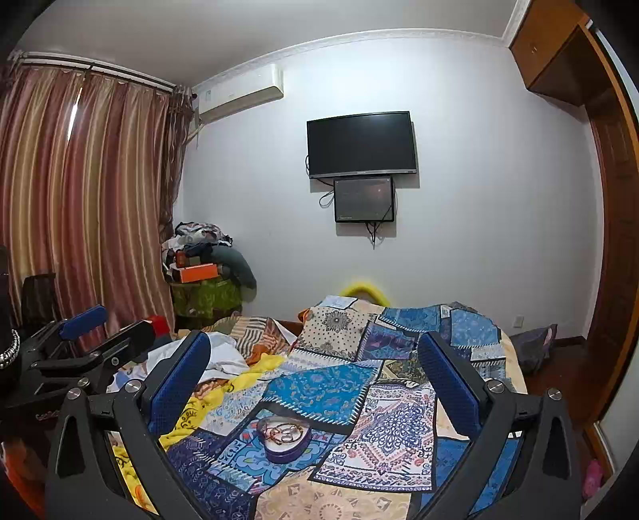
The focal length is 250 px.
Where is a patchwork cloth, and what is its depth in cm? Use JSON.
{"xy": [331, 331], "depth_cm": 85.9}
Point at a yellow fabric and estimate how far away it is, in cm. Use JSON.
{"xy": [187, 423], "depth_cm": 49.7}
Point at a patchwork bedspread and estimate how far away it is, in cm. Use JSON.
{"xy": [384, 445], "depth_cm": 30.9}
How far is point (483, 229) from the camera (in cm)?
135.6
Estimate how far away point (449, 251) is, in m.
1.470
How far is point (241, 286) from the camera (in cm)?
208.7
